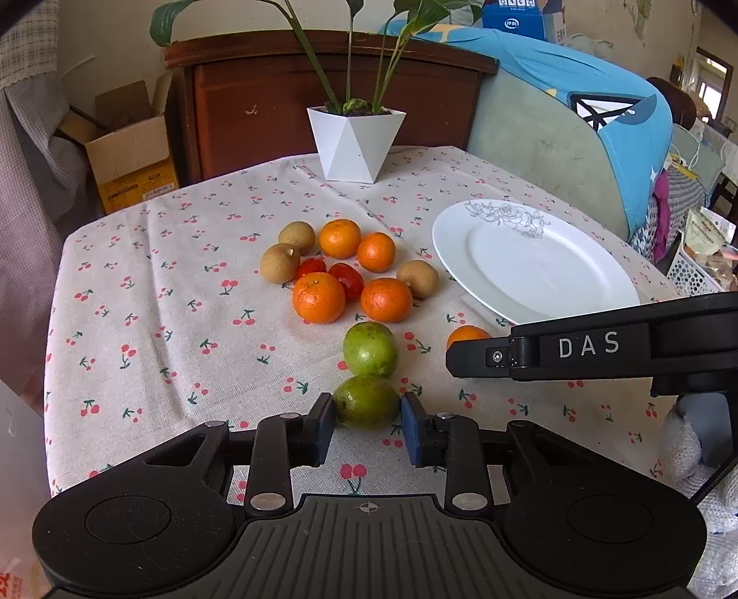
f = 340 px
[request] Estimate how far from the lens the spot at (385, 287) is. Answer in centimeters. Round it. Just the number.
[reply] 21
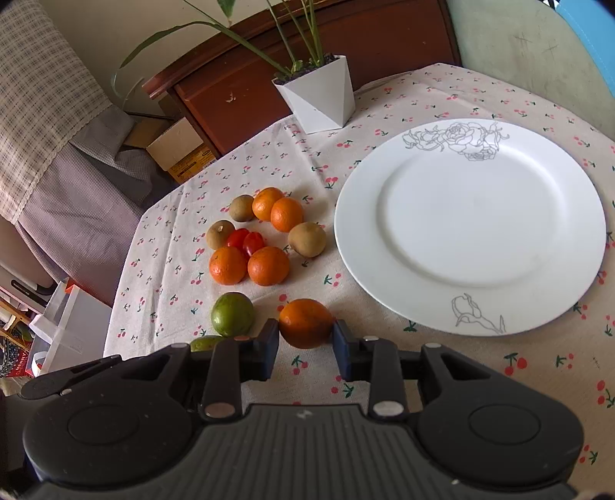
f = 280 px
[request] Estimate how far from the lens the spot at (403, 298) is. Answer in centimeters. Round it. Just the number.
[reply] 15
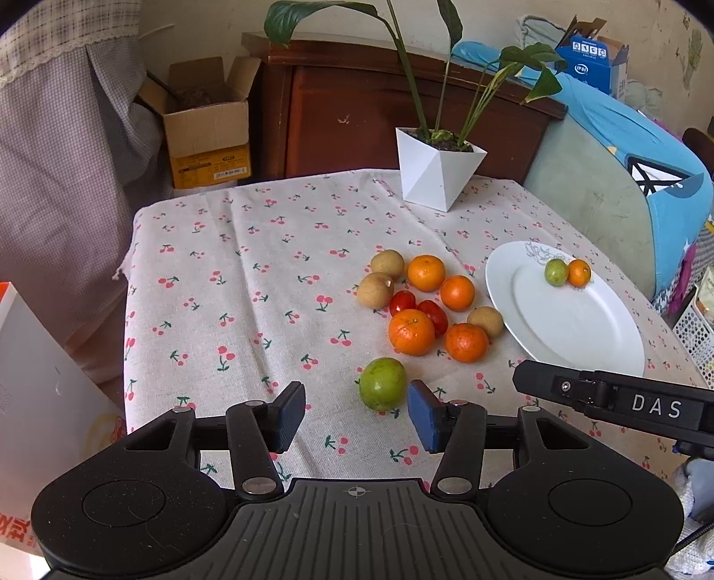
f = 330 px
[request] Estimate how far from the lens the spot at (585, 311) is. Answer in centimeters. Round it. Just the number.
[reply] 30
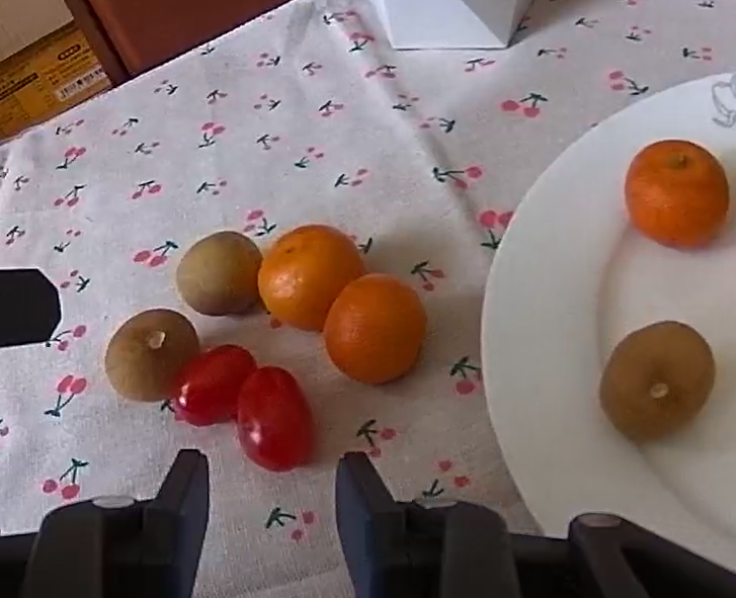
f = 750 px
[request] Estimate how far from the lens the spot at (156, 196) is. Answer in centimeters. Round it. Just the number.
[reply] 31
